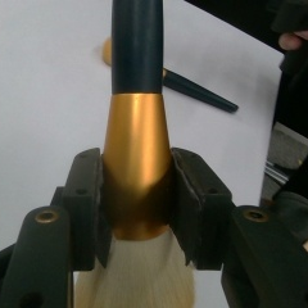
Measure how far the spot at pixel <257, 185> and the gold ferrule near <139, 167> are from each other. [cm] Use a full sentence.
In the real scene, the spot at pixel <257, 185> and the gold ferrule near <139, 167> are separated by 24.1 cm, point to point.
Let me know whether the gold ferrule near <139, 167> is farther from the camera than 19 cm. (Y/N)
N
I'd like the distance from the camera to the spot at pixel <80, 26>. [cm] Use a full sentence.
The depth of the spot at pixel <80, 26> is 34.2 cm.
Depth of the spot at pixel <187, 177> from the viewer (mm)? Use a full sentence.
The distance from the camera to the spot at pixel <187, 177> is 77 mm.
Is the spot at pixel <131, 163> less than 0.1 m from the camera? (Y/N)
Y
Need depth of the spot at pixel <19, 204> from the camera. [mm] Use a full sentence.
The spot at pixel <19, 204> has a depth from the camera of 182 mm.
